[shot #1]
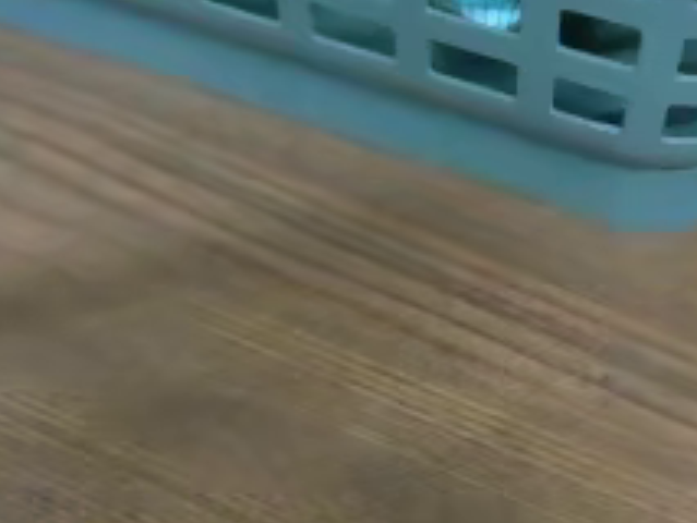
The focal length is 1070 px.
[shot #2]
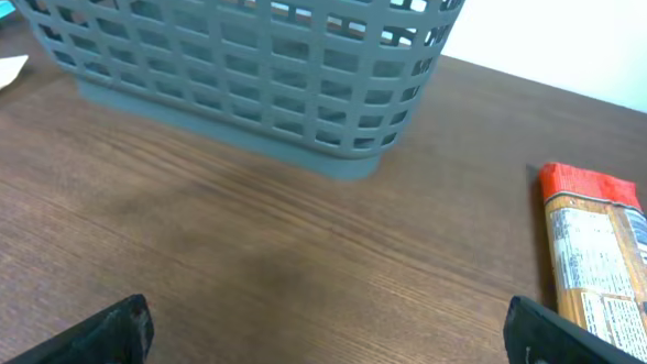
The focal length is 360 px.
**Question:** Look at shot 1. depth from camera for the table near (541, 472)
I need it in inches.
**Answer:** The camera is 10.5 in from the table near (541, 472).

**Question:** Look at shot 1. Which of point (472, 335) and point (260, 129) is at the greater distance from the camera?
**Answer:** Point (260, 129) is further.

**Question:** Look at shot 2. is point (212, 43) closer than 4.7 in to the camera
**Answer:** no

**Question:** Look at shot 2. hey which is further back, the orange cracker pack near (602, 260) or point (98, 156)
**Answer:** Point (98, 156) is the farther one.

